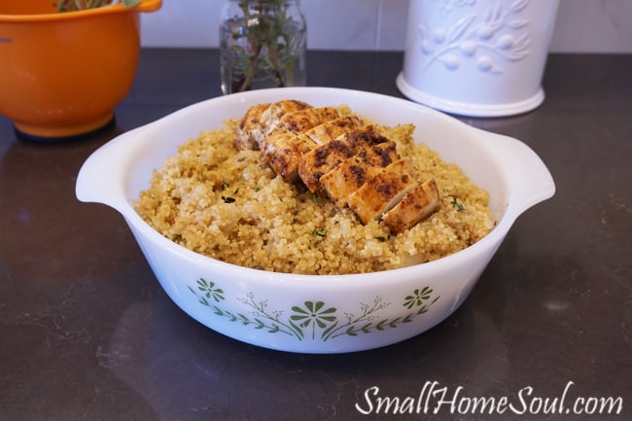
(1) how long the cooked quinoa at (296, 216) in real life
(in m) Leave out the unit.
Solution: 0.209
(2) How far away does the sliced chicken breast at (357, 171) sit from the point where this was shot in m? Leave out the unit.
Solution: 0.497
